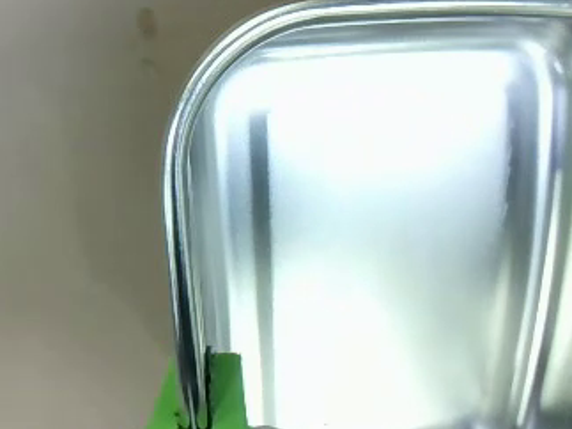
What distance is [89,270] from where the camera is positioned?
215mm

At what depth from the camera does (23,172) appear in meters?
0.20

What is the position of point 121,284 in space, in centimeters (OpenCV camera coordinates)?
(-5.7, 2.5, 22.0)

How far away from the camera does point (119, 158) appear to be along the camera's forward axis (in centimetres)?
20.5

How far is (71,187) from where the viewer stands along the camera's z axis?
205 millimetres

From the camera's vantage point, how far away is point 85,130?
0.20 m

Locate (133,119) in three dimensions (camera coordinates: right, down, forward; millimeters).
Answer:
(-49, -31, 202)

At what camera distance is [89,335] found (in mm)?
223

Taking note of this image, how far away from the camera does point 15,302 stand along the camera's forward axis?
0.698ft

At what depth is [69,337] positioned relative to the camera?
22.2 cm

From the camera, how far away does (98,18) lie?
0.19 meters
